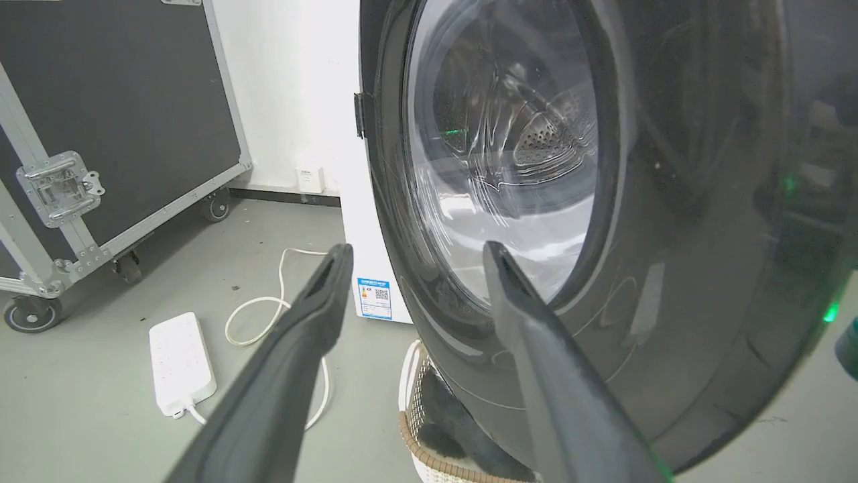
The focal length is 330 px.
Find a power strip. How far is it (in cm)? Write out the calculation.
Location: (186, 384)
Edge pixels: (153, 373), (208, 357)
Size in the image = sqrt((208 - 153)^2 + (373 - 357)^2) = 57 px
Real size ≈ 10.4 cm
Distance from the camera = focal length * real size / size in the image = 330 * 10.4 / 57 = 60.2 cm
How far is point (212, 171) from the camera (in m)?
1.05
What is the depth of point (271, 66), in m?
1.03
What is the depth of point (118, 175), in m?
0.75
